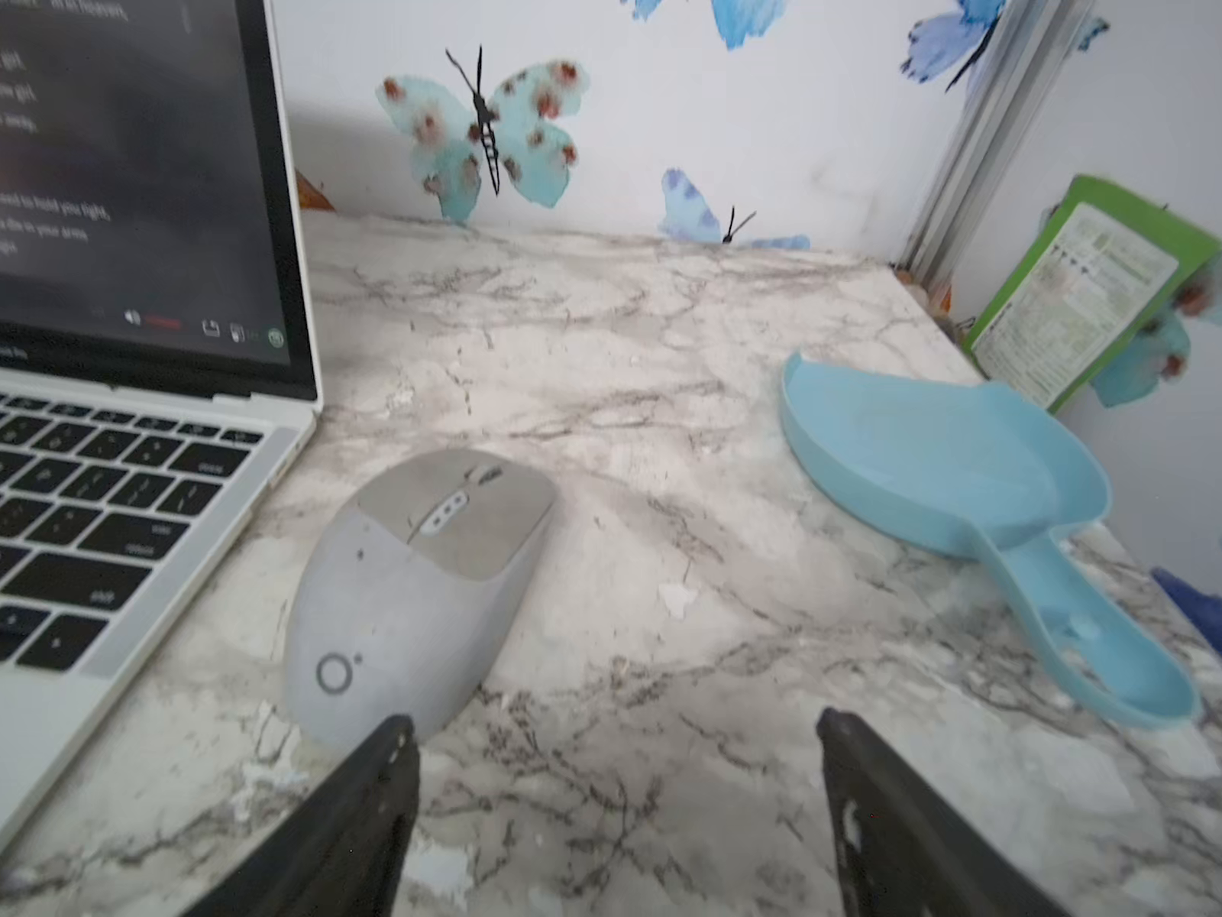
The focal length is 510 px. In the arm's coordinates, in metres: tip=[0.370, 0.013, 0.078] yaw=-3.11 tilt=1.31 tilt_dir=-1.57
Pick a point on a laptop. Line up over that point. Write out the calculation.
Laptop: at (97, 399)
Spot straight below the gripper: (605, 857)
Gap right in the image ≈ -0.228 m
Gap up in the image ≈ 0.147 m
Image right, in the arm's axes = (cos(yaw), sin(yaw)) = (cos(-3.11), sin(-3.11)) = (-1.000, -0.032)
Image up, in the arm's axes = (-sin(yaw), cos(yaw)) = (0.032, -1.000)
Move = gap right × image right + gap up × image up = -0.228 × (-1.000, -0.032) + 0.147 × (0.032, -1.000) = (0.233, -0.140) m
New position = tip + move = (0.370, 0.013) + (0.233, -0.140) = (0.603, -0.127) m
Distance to move = √(0.233² + (-0.140)²) = 0.272 m
Already lined up (within 0.02 m)? 0.272 ≥ 0.02, so no
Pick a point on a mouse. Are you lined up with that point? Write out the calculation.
Mouse: at (428, 549)
Spot straight below the gripper: (605, 857)
Gap right in the image ≈ -0.059 m
Gap up in the image ≈ 0.065 m
Image right, in the arm's axes = (cos(yaw), sin(yaw)) = (cos(-3.11), sin(-3.11)) = (-1.000, -0.032)
Image up, in the arm's axes = (-sin(yaw), cos(yaw)) = (0.032, -1.000)
Move = gap right × image right + gap up × image up = -0.059 × (-1.000, -0.032) + 0.065 × (0.032, -1.000) = (0.061, -0.063) m
New position = tip + move = (0.370, 0.013) + (0.061, -0.063) = (0.431, -0.050) m
Distance to move = √(0.061² + (-0.063)²) = 0.088 m
Lined up (within 0.02 m)? 0.088 ≥ 0.02, so no
